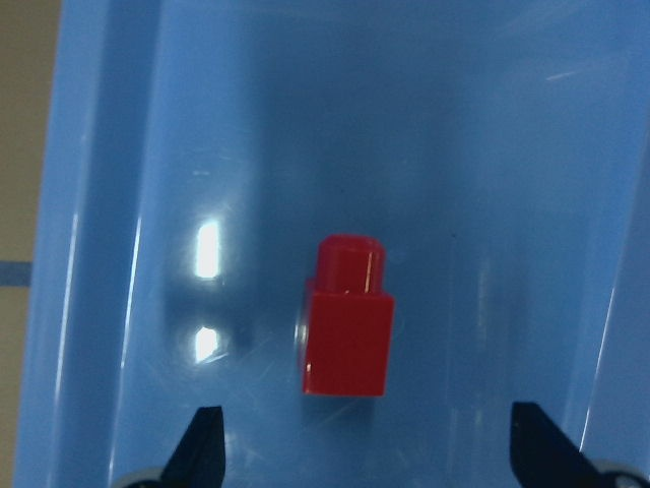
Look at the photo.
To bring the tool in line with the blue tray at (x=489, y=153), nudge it right.
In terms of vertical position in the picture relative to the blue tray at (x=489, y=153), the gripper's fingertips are further down.
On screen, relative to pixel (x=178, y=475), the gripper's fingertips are higher.
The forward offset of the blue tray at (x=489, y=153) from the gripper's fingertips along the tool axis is 5.0cm.
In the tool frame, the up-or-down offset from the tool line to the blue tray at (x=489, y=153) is 9.2cm up.
